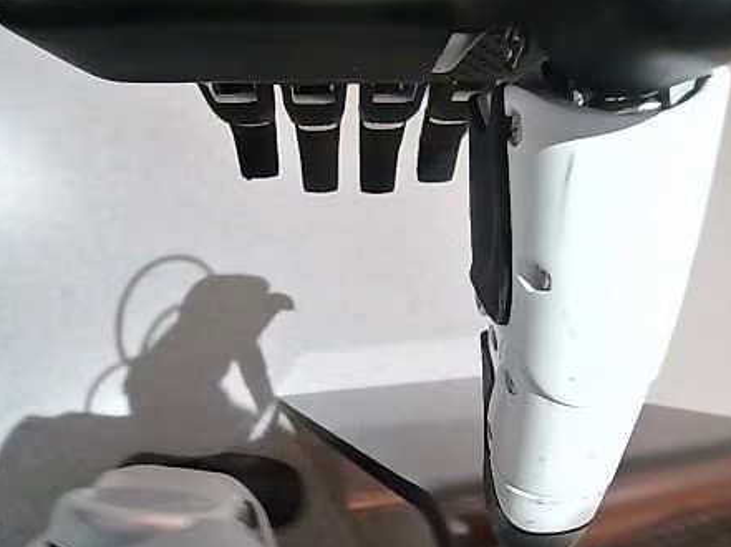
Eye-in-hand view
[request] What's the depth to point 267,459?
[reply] about 0.573 m
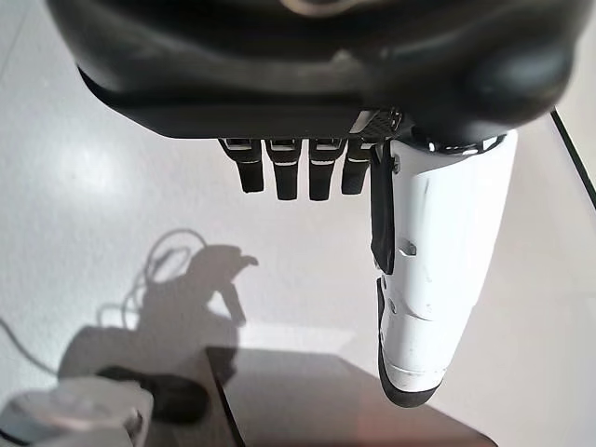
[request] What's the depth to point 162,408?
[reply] about 0.494 m
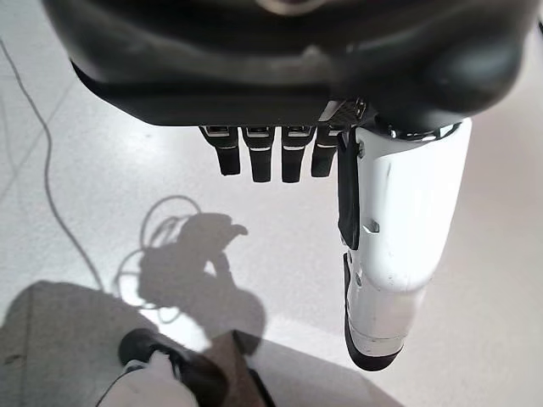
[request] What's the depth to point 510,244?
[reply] about 0.739 m
